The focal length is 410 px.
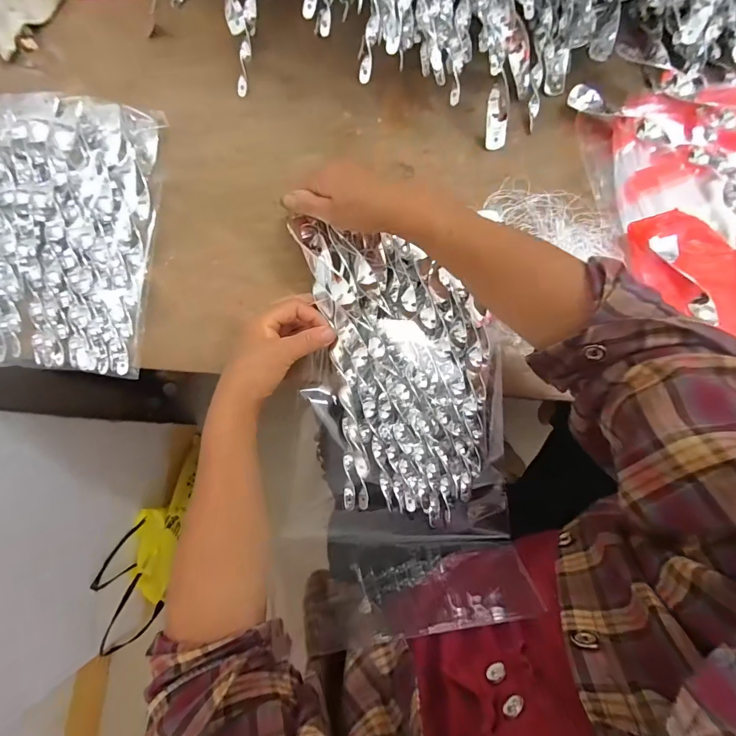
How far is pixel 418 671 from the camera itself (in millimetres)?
266

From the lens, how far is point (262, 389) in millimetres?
365

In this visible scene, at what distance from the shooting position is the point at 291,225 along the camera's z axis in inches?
16.13

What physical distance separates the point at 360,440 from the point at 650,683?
262 mm

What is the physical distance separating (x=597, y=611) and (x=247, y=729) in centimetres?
22.1

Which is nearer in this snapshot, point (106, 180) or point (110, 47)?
point (106, 180)

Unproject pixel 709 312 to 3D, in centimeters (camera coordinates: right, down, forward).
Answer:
(35.5, -5.8, 42.3)

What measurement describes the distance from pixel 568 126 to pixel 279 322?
41.2 cm

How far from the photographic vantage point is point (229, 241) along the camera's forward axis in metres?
0.462

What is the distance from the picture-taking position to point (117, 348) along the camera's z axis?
42.5 centimetres

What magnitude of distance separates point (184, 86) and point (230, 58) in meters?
0.067

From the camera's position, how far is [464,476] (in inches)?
15.44

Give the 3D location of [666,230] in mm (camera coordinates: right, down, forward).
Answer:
(315, -146, 429)

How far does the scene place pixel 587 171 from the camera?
46.5 cm

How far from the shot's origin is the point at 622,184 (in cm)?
46.5

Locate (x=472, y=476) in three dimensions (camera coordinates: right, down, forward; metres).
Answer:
(0.102, 0.105, 0.394)

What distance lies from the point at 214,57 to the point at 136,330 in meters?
0.359

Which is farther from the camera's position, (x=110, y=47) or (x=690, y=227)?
(x=110, y=47)

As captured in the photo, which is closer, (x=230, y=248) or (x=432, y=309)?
(x=432, y=309)

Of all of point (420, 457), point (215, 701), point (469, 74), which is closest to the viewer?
point (215, 701)

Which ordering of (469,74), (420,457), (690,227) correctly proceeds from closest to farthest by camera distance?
(420,457) → (690,227) → (469,74)

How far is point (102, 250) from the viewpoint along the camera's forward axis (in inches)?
16.96

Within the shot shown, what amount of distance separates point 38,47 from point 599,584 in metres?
0.830
